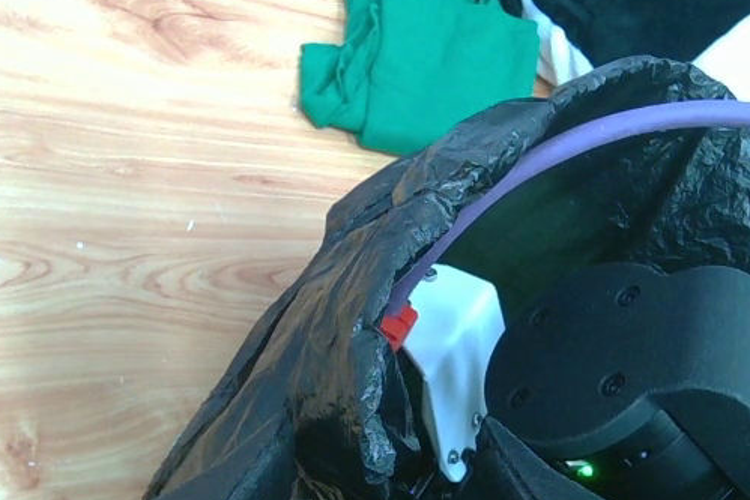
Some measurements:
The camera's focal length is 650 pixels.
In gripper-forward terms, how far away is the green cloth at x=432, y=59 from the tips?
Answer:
The fingertips would come level with the green cloth after a forward move of 40 cm.
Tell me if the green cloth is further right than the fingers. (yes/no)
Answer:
yes
